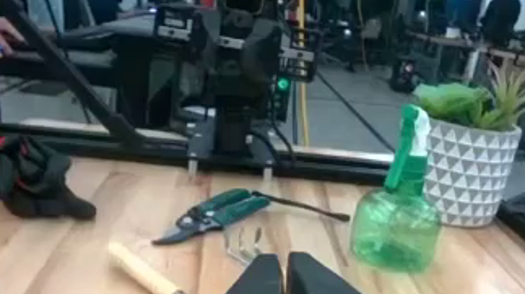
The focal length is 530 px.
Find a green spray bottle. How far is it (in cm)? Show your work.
Position in the image: (395, 229)
Endpoints: (385, 268), (426, 116)
Size in pixels = √((426 - 385)² + (268 - 116)²) = 157 px
True size ≈ 15.4 cm
Distance from the camera = focal length · true size / size in pixels = 530 · 15.4 / 157 = 52.0 cm
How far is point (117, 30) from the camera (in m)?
1.197
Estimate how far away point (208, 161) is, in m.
0.745
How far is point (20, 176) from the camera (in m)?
0.559
